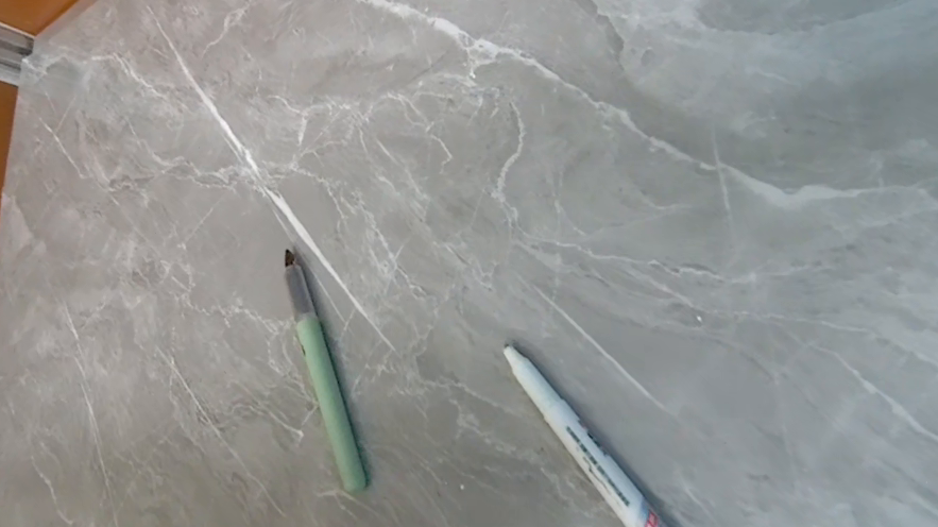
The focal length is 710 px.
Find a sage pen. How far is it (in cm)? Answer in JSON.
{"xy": [338, 427], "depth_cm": 33.5}
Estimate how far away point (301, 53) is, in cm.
42.5
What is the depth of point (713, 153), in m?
0.254
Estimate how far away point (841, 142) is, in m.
0.229
